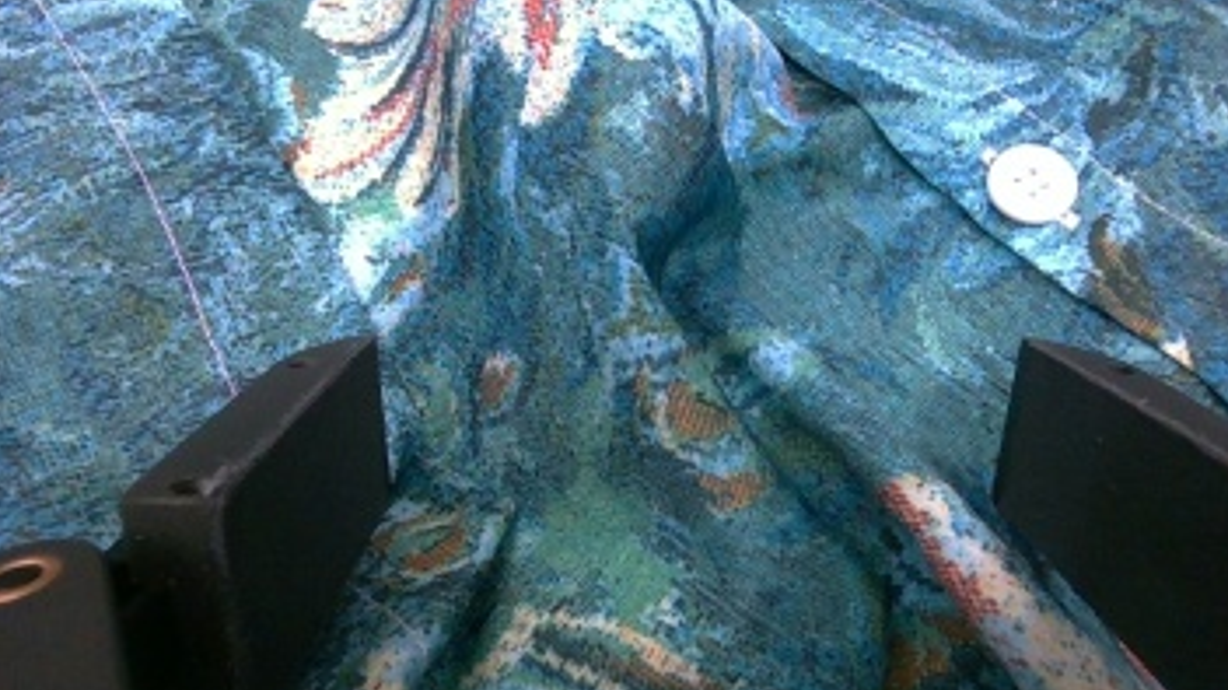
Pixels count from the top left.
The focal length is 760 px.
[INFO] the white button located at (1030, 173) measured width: 1.3 centimeters
